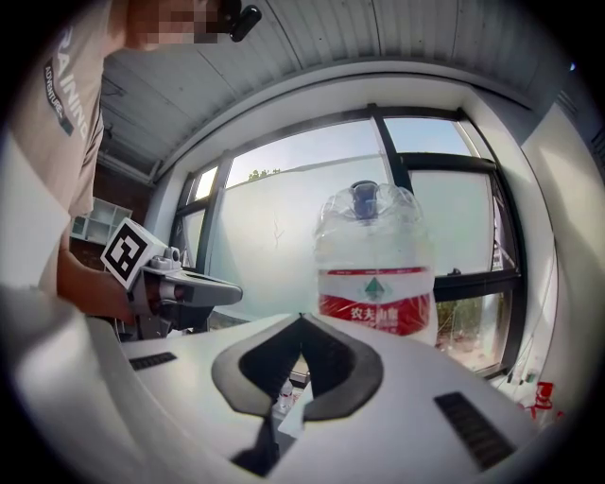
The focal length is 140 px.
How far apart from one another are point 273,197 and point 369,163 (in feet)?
2.58

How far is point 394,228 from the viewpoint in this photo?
19.1 centimetres

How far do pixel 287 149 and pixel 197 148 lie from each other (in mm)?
1262

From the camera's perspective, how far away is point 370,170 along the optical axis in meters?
0.89

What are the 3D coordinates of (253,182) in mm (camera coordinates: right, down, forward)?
(-482, -572, 1263)

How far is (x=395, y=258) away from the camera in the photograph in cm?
18.0

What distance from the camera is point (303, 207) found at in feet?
3.34

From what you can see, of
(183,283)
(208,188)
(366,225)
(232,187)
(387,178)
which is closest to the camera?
(183,283)

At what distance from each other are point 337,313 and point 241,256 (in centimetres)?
110.0

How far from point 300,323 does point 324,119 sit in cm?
160.5

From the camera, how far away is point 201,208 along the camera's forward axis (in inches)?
58.49

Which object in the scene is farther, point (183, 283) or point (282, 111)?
point (282, 111)

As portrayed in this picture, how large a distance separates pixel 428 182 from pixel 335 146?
2.536ft

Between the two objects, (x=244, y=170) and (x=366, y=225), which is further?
(x=244, y=170)

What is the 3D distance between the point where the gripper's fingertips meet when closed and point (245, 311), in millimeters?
1152

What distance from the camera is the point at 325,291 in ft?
0.77

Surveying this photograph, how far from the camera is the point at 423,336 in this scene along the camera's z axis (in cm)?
15.3

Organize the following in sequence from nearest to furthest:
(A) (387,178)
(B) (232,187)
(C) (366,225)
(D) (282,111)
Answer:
(C) (366,225) → (A) (387,178) → (D) (282,111) → (B) (232,187)

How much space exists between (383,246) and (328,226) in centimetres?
10.5

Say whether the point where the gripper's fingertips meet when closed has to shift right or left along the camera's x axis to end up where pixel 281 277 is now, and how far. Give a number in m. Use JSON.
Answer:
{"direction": "left", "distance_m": 0.155}

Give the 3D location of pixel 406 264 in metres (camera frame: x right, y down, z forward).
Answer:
(0.146, 0.031, 0.176)

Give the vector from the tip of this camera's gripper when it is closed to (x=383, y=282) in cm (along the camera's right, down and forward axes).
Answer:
(11.5, 0.1, 7.0)

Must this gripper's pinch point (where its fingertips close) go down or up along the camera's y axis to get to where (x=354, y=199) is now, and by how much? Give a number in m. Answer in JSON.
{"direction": "up", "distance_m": 0.126}

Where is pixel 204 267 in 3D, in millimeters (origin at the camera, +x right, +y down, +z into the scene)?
(-975, 239, 1222)

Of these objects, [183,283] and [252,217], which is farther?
[252,217]

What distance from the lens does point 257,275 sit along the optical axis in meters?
1.05

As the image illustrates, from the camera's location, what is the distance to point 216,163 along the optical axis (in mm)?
1615
